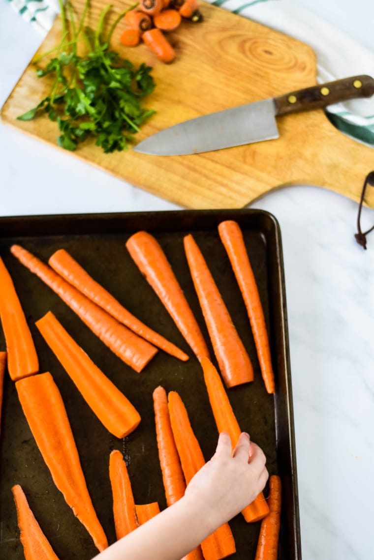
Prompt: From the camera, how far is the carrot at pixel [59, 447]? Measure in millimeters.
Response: I'd say 751 mm.

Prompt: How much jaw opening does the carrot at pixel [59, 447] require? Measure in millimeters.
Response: I'd say 35 mm.

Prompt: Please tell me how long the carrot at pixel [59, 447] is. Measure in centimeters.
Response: About 19.0 cm.

